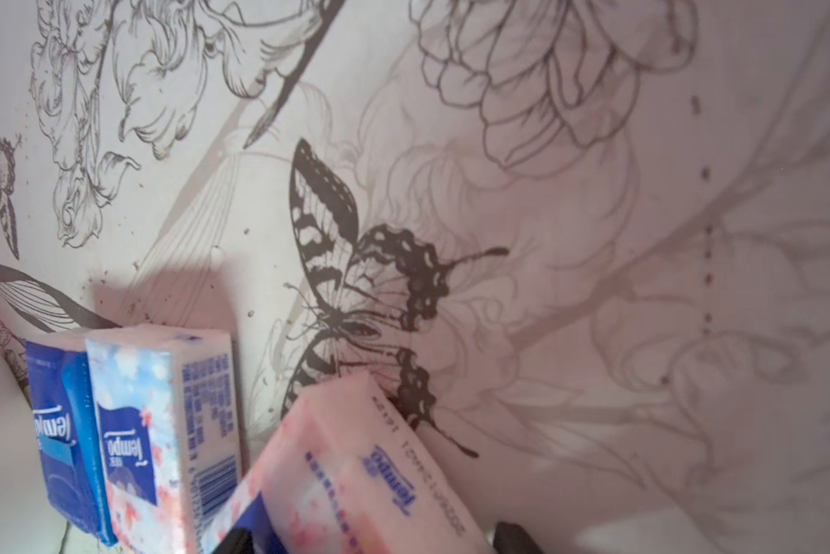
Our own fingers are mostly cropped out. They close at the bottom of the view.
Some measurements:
[request] Does reaching the blue packet mean moving the hand left or right?
[reply] Left
[request] What forward distance along the gripper's axis separates the fingertips from the blue packet? Answer in centimetres.
[reply] ~6.2 cm
